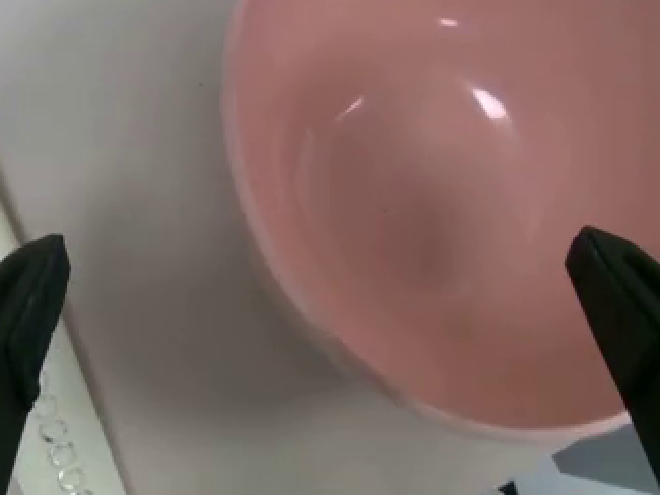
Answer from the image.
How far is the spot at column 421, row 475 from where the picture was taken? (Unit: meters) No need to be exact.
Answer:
0.23 meters
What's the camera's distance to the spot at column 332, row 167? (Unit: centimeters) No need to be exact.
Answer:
23 centimeters
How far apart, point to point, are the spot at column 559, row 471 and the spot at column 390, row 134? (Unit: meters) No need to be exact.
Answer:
0.96 meters
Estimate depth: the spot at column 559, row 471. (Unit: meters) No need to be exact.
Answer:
1.05 meters
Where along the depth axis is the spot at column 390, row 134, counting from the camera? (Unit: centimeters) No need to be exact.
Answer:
24 centimeters
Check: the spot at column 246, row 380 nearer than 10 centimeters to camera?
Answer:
nope
